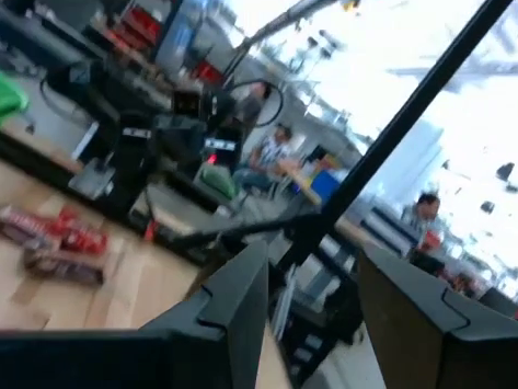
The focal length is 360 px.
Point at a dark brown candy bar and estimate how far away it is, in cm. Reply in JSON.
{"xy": [62, 264], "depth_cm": 42.6}
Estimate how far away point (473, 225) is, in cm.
430.9
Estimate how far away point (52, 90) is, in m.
0.680
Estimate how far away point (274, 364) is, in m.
0.593
